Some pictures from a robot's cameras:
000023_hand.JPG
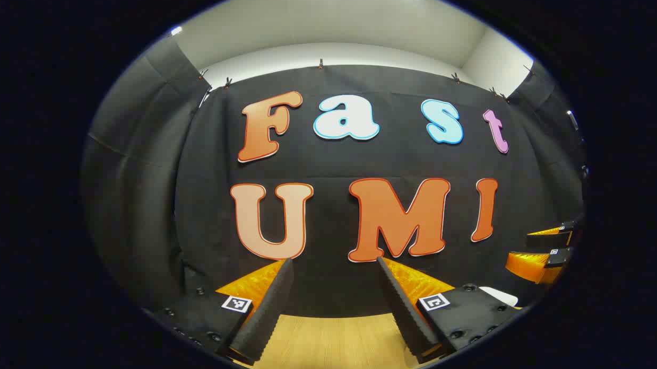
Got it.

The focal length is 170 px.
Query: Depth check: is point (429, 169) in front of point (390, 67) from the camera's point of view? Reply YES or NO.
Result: YES
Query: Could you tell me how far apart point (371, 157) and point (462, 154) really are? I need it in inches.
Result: approximately 14.2 in
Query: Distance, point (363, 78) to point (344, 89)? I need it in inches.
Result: approximately 5.0 in
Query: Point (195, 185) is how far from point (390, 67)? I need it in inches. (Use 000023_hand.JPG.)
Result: approximately 41.2 in
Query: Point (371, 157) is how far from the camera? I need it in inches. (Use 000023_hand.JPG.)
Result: approximately 19.4 in
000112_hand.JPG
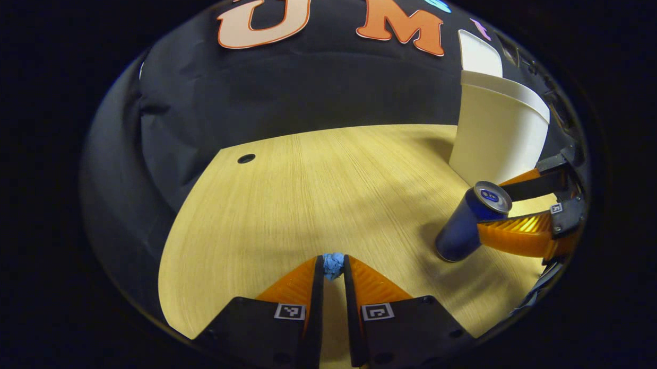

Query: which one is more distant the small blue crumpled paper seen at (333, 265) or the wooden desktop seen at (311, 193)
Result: the wooden desktop
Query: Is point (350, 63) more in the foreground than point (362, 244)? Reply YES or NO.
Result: NO
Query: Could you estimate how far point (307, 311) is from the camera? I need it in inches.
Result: approximately 2.5 in
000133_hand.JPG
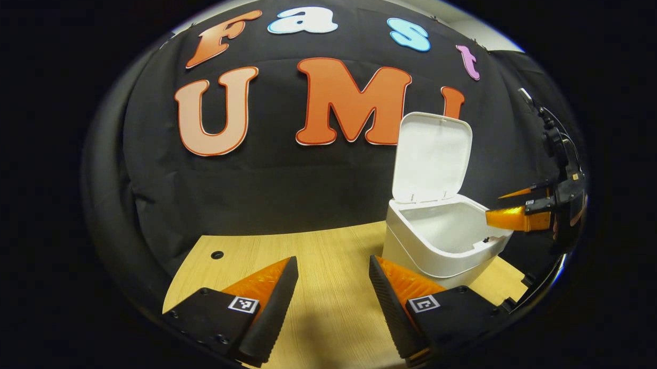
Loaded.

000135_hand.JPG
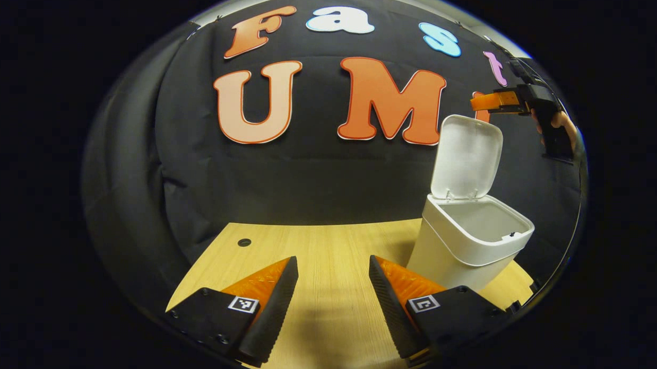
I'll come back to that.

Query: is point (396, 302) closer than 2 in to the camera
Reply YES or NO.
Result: NO
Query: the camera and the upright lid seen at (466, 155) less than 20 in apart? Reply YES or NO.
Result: YES
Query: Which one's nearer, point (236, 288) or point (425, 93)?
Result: point (236, 288)
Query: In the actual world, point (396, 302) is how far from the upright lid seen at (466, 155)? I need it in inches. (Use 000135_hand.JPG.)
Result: approximately 14.3 in
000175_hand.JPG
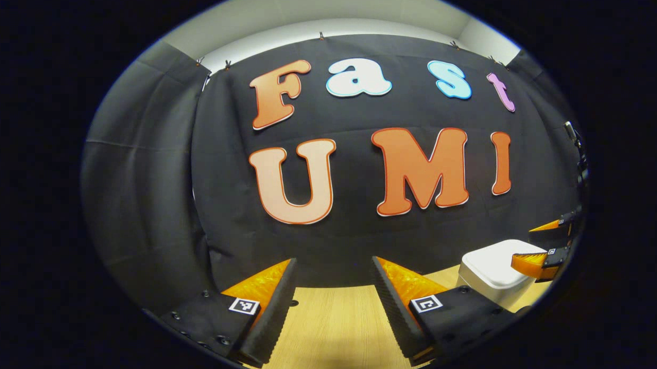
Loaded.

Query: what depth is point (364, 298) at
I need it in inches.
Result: approximately 19.9 in
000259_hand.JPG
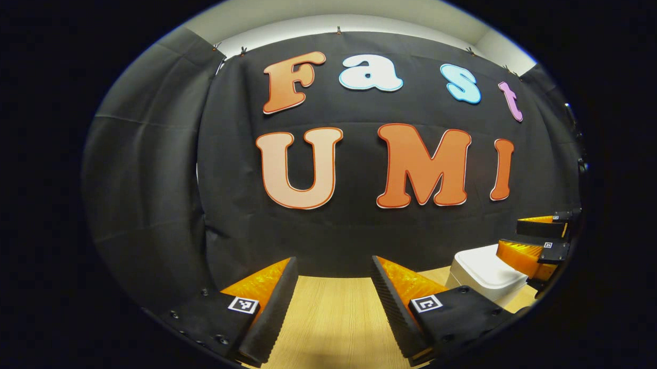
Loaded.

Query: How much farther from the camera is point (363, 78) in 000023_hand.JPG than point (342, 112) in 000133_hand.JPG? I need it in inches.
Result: 5.0 in
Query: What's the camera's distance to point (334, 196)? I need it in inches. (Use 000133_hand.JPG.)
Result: approximately 23.3 in
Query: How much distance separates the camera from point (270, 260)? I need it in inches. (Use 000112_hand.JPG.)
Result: approximately 8.0 in
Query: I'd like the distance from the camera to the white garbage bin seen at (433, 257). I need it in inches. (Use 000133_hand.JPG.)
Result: approximately 6.5 in
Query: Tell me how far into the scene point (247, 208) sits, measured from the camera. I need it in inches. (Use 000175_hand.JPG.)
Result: approximately 21.8 in
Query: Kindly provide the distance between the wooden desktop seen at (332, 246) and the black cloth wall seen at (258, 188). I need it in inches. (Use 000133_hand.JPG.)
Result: approximately 13.6 in
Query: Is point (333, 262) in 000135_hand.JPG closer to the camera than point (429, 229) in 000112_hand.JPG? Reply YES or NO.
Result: NO
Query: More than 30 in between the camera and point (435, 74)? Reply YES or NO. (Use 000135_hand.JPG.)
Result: NO
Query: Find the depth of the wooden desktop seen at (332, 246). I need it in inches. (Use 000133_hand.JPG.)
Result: approximately 22.3 in
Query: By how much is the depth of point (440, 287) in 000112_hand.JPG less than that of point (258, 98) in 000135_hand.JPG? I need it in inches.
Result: 10.5 in
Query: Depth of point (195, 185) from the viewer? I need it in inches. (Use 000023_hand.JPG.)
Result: approximately 19.6 in
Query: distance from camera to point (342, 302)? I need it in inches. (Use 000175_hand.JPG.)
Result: approximately 19.5 in
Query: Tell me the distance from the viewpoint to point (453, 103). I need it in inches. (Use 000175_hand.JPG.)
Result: approximately 17.1 in
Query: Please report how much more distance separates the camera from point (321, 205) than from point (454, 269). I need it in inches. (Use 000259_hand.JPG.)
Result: approximately 11.6 in
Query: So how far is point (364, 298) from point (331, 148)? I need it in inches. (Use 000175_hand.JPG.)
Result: approximately 25.5 in
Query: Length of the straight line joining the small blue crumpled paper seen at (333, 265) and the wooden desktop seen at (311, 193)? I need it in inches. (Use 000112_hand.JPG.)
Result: approximately 7.7 in
